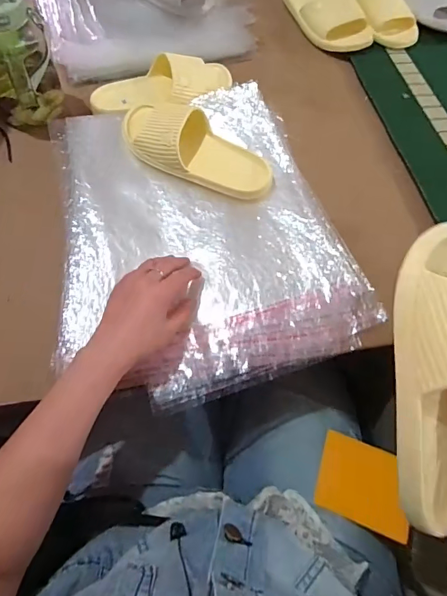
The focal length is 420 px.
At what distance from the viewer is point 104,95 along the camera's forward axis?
2.066 ft

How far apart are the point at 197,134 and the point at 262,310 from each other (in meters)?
0.28

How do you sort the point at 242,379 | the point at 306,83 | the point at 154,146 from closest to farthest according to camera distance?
the point at 242,379, the point at 154,146, the point at 306,83

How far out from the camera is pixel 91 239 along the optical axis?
0.53 meters

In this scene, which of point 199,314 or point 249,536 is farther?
point 199,314

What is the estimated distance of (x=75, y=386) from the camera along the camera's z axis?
1.386ft

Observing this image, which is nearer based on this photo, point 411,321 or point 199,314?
point 411,321

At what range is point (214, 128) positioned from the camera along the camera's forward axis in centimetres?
61.8

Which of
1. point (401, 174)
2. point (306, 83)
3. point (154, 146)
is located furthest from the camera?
point (306, 83)

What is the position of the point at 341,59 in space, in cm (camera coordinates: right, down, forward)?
(22.7, -46.2, 73.1)

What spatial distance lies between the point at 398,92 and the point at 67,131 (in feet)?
1.92

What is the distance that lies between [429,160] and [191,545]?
0.61 meters

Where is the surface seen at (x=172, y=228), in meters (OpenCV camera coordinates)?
(-0.072, -0.102, 0.561)

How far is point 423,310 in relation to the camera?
15.19 inches

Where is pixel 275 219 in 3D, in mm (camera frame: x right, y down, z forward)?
(71, -116, 574)

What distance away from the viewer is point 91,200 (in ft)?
1.81

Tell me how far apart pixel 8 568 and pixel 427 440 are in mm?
367

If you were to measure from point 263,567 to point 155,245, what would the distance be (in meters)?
0.34

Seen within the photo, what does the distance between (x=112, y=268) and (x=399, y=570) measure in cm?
51.1

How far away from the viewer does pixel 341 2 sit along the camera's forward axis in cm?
73.7

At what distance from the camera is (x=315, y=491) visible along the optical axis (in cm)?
58.0

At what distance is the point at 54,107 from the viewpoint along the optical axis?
2.001 feet

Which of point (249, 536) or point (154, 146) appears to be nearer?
point (249, 536)
